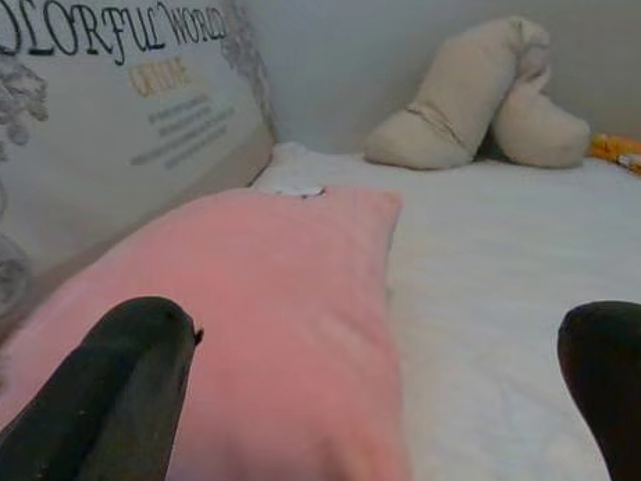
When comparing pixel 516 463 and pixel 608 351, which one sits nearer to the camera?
pixel 608 351

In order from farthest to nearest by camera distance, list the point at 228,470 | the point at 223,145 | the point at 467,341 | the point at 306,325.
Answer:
1. the point at 223,145
2. the point at 467,341
3. the point at 306,325
4. the point at 228,470

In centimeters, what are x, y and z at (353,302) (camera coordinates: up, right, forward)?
(-4.0, 2.1, 36.2)

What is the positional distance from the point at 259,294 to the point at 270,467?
119mm

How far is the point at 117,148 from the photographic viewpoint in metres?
0.638

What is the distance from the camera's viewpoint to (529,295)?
62.7cm

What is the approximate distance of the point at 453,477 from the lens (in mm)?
363

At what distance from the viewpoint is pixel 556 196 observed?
97.1 centimetres

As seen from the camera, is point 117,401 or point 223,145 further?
point 223,145

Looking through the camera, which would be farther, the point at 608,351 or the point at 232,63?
the point at 232,63

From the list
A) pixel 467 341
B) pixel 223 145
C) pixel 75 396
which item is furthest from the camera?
pixel 223 145

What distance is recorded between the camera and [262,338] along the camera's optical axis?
290mm

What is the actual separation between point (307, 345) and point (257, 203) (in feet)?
0.651

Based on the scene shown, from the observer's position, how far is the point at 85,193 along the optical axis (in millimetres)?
561

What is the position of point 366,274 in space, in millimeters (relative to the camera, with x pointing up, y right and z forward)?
(-25, 33, 409)

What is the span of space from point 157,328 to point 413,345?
1.502ft

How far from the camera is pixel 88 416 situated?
6.5 cm

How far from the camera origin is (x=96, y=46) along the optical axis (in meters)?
0.652

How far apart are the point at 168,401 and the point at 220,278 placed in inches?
9.99

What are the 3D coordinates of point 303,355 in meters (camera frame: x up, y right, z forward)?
(-0.059, -0.009, 0.287)

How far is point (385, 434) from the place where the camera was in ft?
0.876

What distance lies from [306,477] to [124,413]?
175 mm

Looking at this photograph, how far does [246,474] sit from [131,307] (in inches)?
6.35
